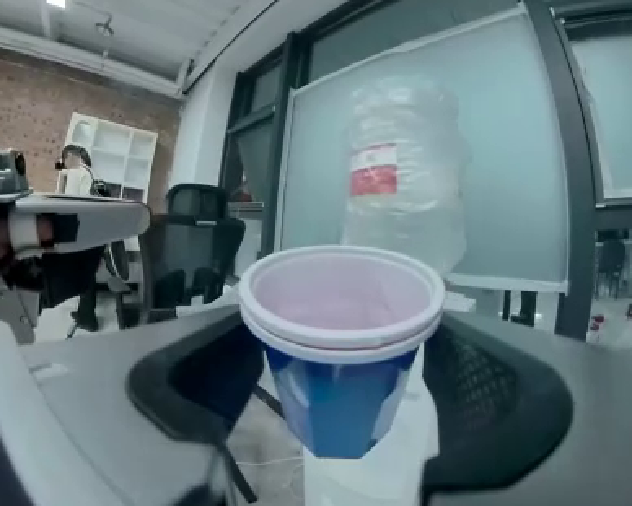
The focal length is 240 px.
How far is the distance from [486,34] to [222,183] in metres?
2.290

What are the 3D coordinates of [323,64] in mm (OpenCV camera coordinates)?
(26, -1384, 1464)

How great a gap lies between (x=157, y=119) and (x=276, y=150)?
208.8 centimetres

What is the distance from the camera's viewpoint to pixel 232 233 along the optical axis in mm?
1167

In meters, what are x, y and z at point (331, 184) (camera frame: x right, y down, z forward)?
(0.086, -0.390, 1.367)

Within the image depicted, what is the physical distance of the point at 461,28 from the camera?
710mm

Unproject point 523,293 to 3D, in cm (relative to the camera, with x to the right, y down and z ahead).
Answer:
(78.3, 20.2, 77.6)

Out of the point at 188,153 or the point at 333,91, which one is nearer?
the point at 333,91

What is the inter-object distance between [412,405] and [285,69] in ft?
6.630

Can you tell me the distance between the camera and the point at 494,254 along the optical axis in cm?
81.7

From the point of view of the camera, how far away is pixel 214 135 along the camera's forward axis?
209.7 centimetres

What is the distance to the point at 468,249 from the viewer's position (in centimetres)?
89.0

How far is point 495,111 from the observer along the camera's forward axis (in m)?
0.711

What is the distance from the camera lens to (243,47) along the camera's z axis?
170.9 cm

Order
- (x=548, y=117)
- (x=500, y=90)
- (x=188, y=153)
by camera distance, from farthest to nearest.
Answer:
1. (x=188, y=153)
2. (x=500, y=90)
3. (x=548, y=117)

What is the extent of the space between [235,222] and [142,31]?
2.505 meters

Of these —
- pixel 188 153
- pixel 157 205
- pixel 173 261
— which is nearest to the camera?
pixel 173 261

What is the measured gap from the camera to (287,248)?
1.681m

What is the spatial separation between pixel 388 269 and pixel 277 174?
1661 millimetres

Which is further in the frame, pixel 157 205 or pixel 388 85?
pixel 157 205

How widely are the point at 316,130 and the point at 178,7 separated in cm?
185.5

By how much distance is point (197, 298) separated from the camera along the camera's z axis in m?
1.134

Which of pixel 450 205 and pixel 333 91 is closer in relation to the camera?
pixel 450 205
